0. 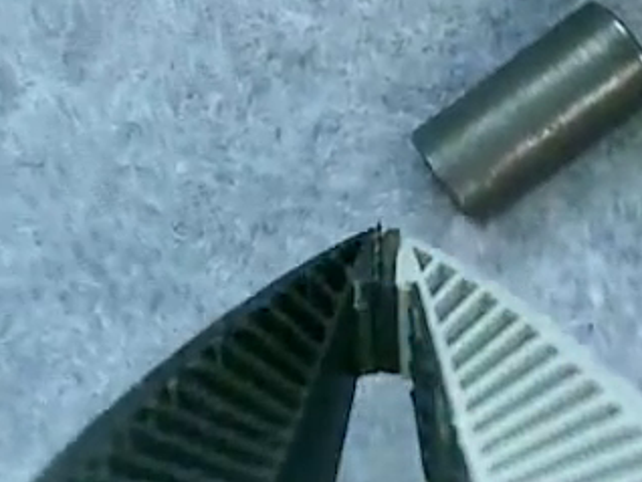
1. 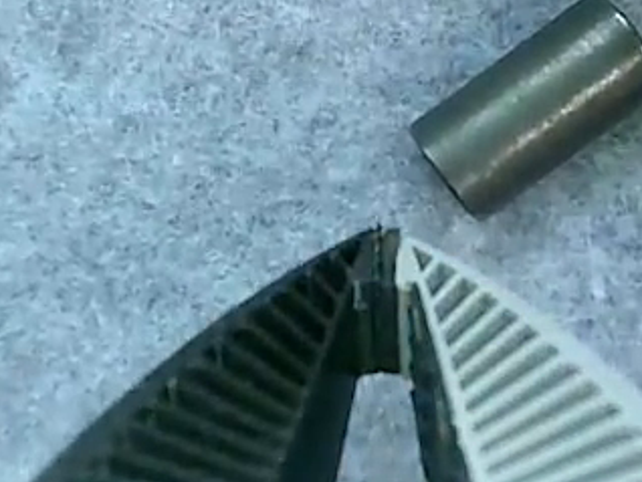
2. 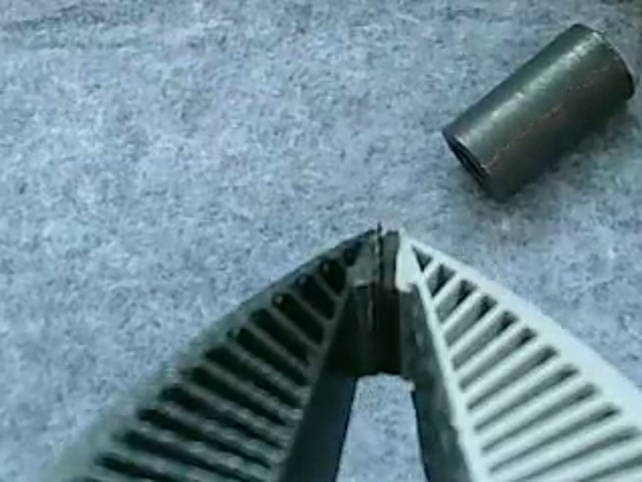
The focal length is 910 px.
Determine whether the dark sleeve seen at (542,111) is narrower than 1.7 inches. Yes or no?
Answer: yes
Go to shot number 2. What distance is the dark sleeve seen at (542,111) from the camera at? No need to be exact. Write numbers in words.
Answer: six inches
